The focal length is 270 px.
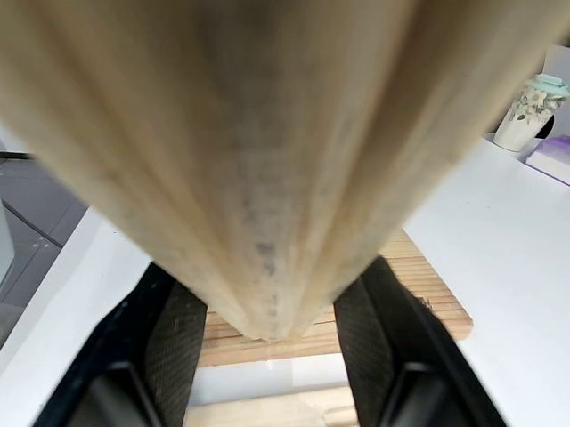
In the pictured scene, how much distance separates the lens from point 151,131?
0.041m

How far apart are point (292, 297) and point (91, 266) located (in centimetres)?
23.9

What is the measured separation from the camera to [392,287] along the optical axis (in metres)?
0.065

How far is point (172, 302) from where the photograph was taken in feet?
0.209

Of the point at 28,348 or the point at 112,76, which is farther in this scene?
the point at 28,348

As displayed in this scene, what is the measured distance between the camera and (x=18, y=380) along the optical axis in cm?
16.9

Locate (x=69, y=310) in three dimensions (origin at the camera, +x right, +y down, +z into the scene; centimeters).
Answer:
(-16.2, 6.2, 20.7)

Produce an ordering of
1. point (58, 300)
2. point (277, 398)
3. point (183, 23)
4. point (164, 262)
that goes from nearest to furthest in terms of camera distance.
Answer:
point (183, 23), point (164, 262), point (277, 398), point (58, 300)

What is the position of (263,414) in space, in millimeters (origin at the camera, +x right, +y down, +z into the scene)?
(-10, 104, 152)

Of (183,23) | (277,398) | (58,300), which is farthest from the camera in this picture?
(58,300)

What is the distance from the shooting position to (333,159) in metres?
0.044

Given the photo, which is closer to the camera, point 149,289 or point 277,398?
point 149,289

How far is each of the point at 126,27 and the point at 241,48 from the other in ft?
0.045

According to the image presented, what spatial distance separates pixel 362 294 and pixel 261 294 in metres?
0.025

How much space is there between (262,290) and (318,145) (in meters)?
0.039

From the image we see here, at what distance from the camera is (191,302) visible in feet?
0.240

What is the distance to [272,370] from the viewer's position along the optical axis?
6.56 inches

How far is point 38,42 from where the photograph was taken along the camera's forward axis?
0.033 m

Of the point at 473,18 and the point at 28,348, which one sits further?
the point at 28,348

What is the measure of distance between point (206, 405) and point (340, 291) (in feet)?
0.416

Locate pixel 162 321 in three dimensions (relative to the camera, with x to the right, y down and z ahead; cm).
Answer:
(-2.7, 2.1, 6.1)

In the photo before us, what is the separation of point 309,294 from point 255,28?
58 mm

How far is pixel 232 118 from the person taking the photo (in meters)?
0.039
